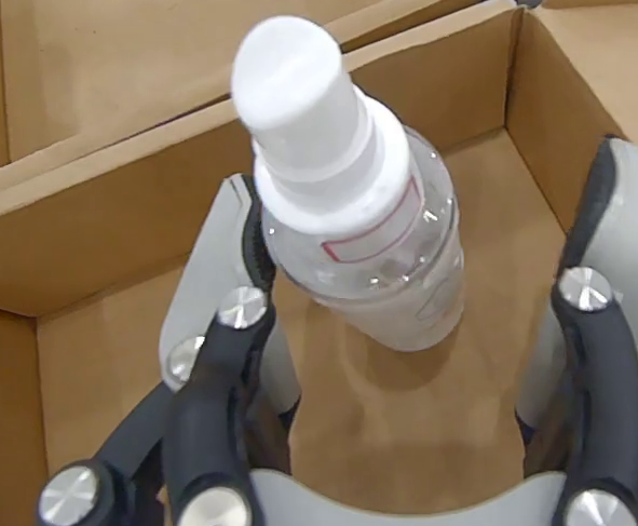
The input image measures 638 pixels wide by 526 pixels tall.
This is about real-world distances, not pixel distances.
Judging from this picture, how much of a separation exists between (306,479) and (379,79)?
5.21 inches

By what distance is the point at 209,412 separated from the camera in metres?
0.081

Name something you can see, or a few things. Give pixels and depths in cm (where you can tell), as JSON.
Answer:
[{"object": "smooth white cap", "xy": [295, 55], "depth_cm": 6.1}, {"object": "glossy clear plastic bottle", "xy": [397, 260]}]

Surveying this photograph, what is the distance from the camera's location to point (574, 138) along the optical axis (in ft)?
0.473

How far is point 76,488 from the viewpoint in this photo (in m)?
0.082

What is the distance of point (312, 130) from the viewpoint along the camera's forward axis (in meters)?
0.063

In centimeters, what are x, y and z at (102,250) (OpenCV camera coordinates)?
(-7.5, -0.5, 19.9)

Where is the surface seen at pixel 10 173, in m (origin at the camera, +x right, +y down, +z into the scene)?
(-0.092, -0.027, 0.173)

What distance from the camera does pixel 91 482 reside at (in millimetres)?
82

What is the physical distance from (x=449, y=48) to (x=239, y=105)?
0.106 m

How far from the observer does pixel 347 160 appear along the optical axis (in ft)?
0.232

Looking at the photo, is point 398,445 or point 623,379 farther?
point 398,445

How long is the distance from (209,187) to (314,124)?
0.125m

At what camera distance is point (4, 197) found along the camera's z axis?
169 millimetres

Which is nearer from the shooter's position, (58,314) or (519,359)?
(519,359)

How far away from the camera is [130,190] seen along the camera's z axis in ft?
0.571

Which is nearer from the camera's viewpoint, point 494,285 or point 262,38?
point 262,38

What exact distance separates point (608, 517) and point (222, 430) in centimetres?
4.9
